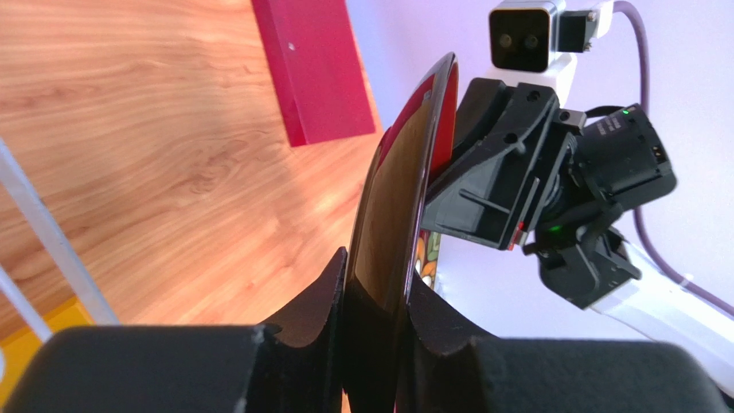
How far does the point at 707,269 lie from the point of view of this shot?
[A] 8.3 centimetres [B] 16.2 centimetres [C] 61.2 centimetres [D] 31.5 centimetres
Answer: C
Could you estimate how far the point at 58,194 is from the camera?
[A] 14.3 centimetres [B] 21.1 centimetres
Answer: B
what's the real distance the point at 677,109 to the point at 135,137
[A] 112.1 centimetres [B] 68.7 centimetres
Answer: B
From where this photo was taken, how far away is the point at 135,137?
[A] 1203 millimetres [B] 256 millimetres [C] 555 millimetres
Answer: B
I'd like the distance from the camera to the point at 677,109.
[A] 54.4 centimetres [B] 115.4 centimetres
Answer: A
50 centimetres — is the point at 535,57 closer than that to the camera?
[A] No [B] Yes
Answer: B
